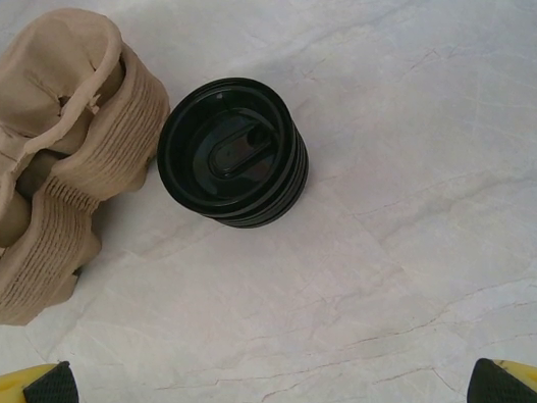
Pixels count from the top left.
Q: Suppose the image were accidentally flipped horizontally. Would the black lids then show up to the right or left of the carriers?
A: left
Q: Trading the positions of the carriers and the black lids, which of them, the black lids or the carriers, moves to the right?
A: the carriers
